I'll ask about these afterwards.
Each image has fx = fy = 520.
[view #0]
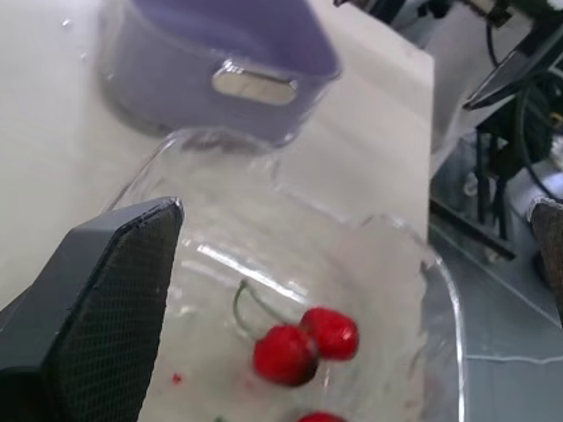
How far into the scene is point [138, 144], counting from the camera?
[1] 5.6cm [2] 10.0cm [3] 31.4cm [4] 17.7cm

3

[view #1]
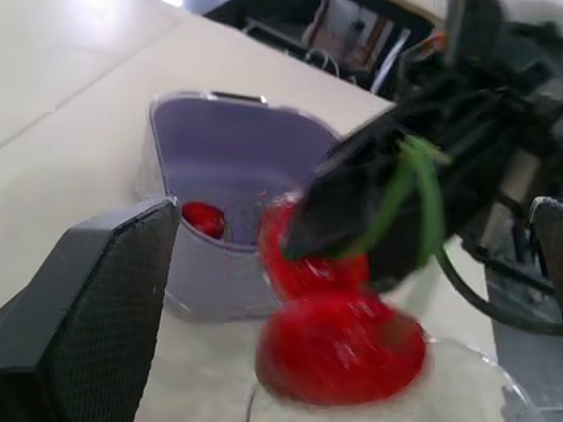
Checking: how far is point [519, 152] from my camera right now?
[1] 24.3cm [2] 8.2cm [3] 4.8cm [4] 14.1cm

4

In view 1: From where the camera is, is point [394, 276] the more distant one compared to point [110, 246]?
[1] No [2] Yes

2

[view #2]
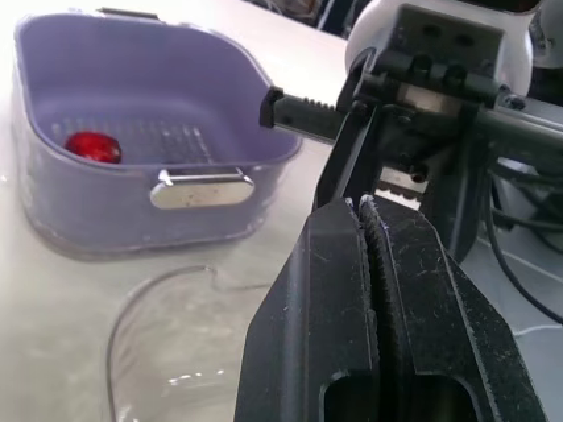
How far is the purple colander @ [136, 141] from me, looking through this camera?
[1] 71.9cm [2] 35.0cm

2

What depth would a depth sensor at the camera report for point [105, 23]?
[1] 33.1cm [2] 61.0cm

1

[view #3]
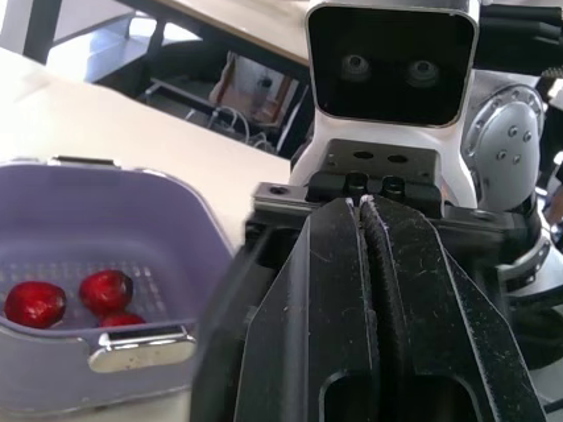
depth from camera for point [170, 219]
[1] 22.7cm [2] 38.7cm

2

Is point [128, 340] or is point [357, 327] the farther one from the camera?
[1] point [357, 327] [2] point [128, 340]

2

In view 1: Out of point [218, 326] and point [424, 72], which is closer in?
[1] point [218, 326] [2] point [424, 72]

2

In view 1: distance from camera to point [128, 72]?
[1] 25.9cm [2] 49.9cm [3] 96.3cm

2

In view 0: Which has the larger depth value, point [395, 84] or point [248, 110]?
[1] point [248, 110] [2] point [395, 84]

2

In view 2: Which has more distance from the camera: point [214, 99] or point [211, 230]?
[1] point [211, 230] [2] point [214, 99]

2

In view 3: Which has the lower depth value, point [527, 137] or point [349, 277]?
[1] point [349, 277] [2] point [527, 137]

1

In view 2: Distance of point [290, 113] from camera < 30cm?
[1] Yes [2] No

1

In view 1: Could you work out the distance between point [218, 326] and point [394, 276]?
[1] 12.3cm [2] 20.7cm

2

